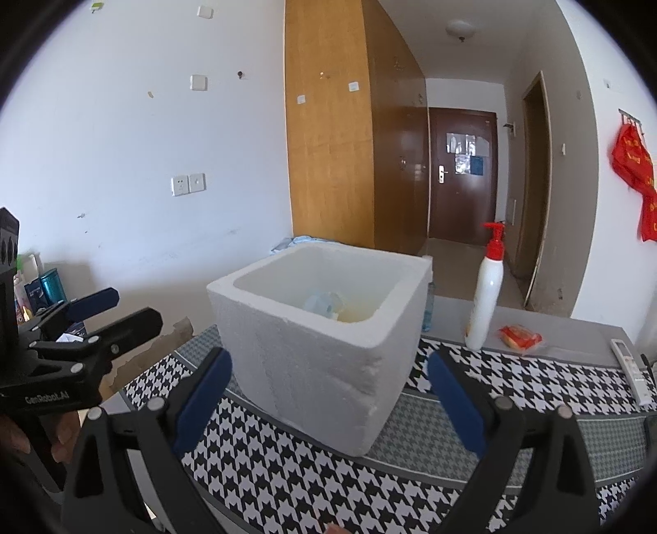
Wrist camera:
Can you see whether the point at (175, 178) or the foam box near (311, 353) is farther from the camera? The point at (175, 178).
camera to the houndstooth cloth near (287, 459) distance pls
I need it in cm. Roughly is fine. 22 cm.
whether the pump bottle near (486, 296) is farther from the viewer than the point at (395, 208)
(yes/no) No.
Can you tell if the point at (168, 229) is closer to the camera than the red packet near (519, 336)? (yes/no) No.
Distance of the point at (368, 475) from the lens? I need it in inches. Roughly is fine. 8 in.
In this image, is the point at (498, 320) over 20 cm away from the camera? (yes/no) Yes.
